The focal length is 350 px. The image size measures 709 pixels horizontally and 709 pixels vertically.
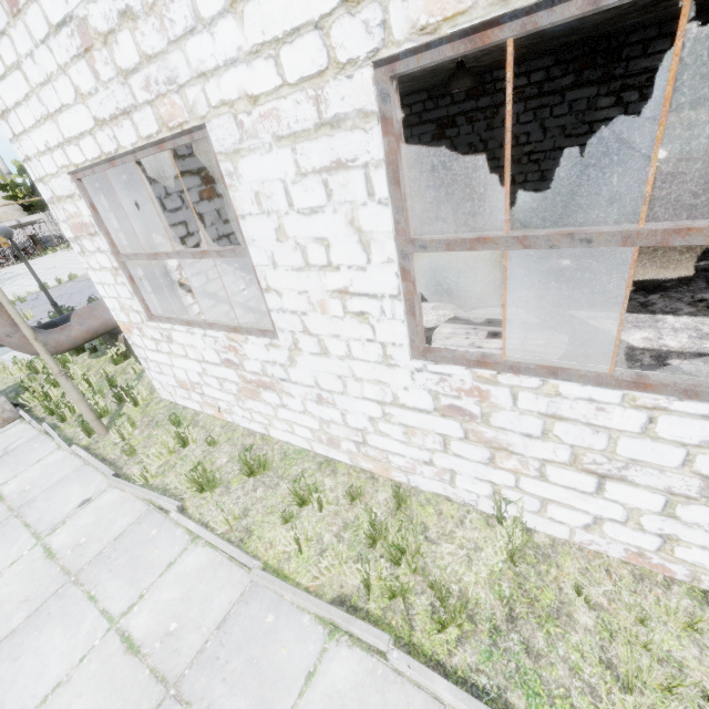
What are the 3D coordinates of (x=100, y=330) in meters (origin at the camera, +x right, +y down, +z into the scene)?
(-6.12, -0.57, 8.53)

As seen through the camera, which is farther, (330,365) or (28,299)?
(28,299)

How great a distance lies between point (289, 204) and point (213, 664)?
156 inches

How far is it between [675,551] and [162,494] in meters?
5.53

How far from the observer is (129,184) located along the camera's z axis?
584 cm

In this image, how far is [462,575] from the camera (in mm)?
3244

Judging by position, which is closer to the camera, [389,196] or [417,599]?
[389,196]

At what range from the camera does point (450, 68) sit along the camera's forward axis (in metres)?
6.82

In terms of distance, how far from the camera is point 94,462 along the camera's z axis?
548cm

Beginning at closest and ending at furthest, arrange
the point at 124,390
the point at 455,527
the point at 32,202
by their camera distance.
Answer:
the point at 455,527, the point at 124,390, the point at 32,202

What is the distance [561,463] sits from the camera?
2900 millimetres

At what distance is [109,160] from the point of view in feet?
13.0

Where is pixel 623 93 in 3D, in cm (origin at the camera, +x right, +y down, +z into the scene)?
(609, -592, 804)

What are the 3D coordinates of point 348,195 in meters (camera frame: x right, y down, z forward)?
(-0.05, -1.18, 2.63)

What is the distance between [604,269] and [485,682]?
19.5 ft

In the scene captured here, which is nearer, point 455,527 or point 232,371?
point 455,527

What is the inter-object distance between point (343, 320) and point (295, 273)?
64 cm

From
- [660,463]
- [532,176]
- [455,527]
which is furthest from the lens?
[532,176]

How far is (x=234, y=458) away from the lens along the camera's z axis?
516 centimetres

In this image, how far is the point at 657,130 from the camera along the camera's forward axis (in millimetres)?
8055

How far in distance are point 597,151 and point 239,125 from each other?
31.8ft

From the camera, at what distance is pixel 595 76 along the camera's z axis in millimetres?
8125

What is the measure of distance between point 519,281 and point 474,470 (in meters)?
5.34
